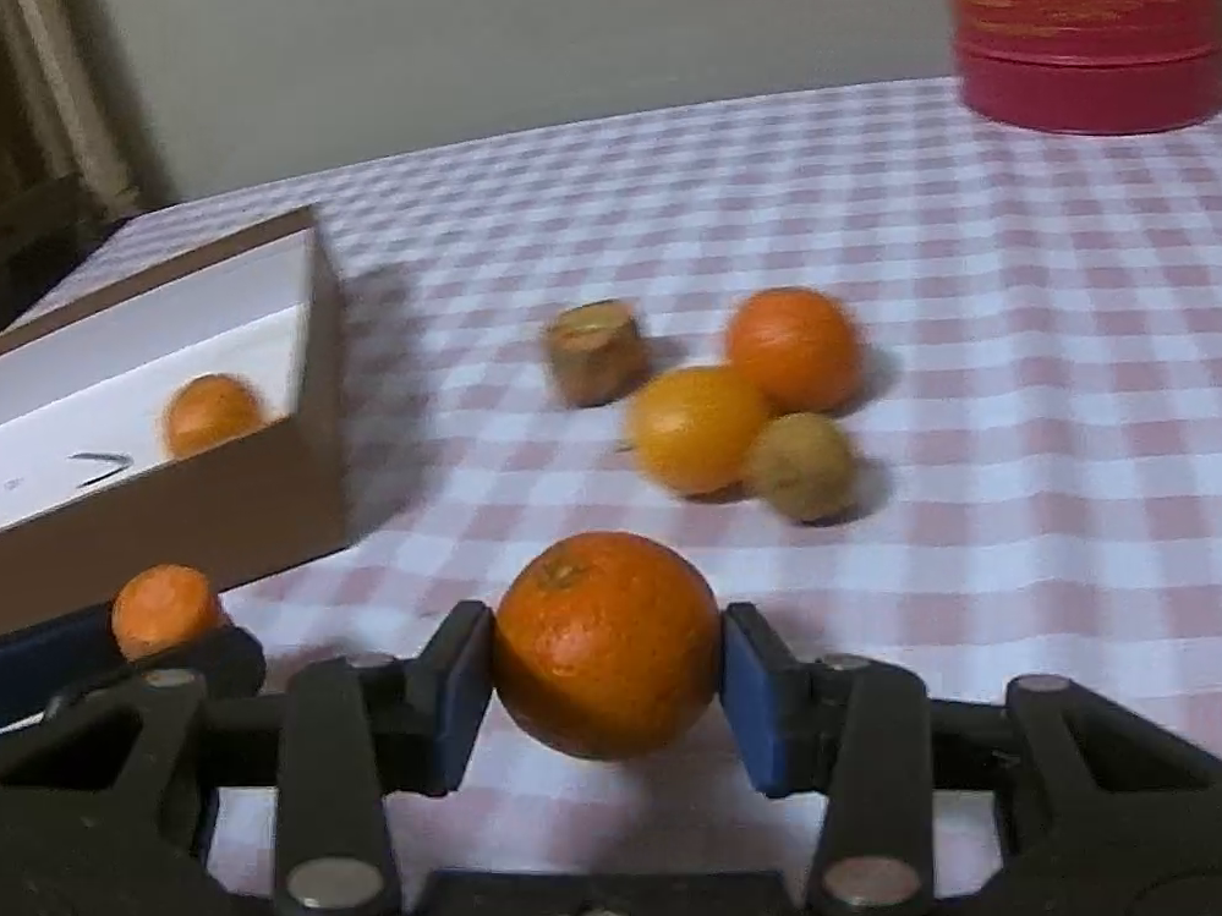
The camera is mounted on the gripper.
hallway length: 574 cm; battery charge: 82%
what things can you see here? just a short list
oranges, a box, small brown objects, a red container, a checked tablecloth, a gripper

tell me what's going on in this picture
a black gripper is holding an orange over a table with a checked cloth, with more fruit, an open box and a red container around it.

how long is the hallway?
574 cm

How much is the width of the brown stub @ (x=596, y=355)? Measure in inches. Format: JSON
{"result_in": 1.3}

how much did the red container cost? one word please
unknown

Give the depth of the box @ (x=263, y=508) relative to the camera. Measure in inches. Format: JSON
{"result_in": 9.5}

